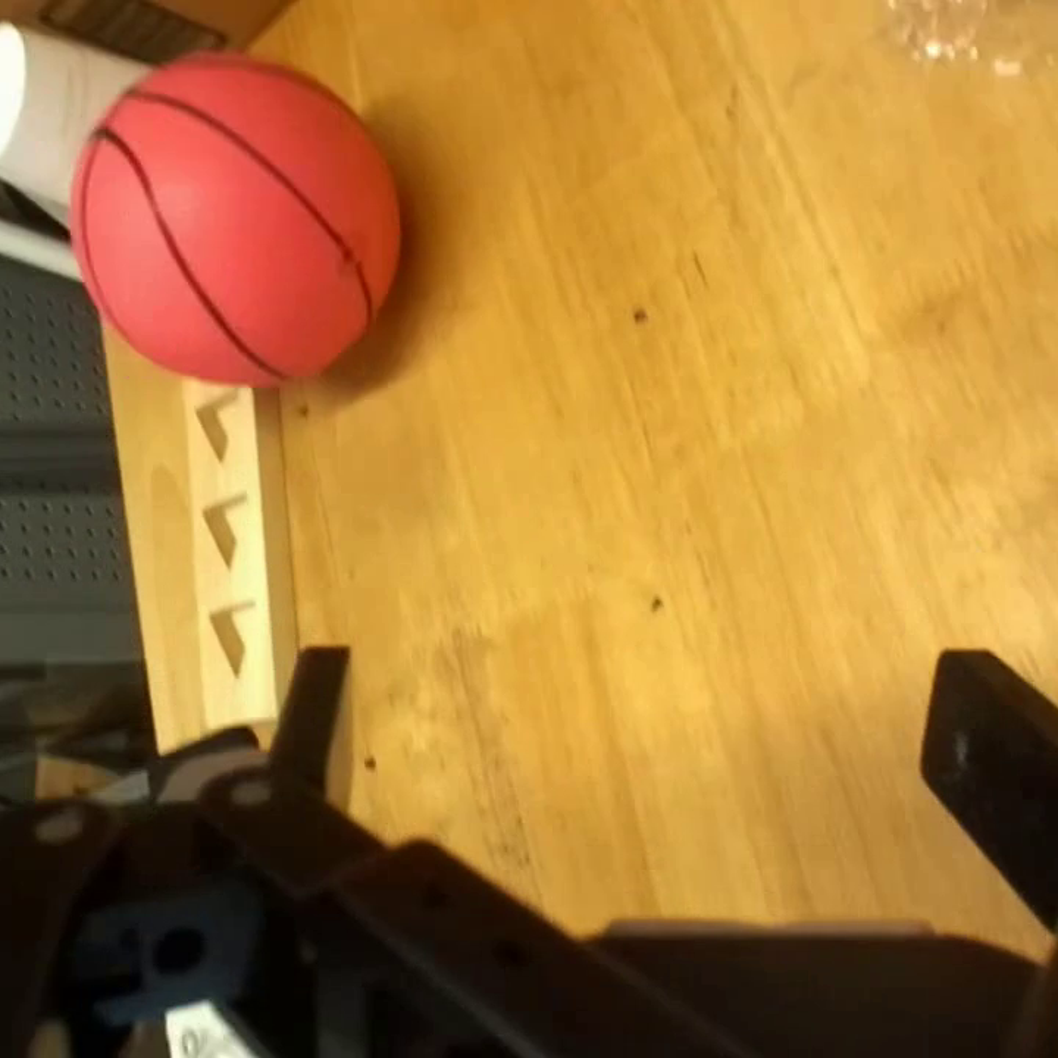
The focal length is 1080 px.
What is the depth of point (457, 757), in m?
0.384
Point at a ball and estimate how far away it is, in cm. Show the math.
Pixel: (235, 222)
Edges: (76, 178), (395, 264)
Apparent size = √((395 − 76)² + (264 − 178)²) = 330 px
Real size ≈ 11.1 cm
Distance = focal length × real size / apparent size = 1080 × 11.1 / 330 = 36.3 cm
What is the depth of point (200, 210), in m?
0.346
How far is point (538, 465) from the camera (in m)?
0.367
